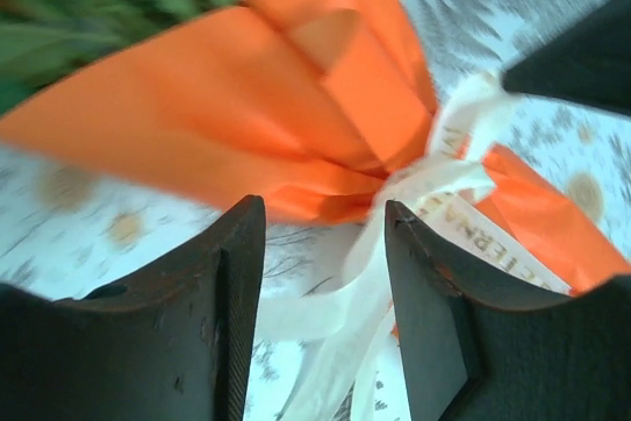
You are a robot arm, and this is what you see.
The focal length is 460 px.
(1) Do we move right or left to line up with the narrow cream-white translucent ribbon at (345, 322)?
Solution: right
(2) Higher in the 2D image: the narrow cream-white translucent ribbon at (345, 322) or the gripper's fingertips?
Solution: the gripper's fingertips
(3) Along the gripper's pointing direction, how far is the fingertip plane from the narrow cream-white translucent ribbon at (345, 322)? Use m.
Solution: 0.006 m
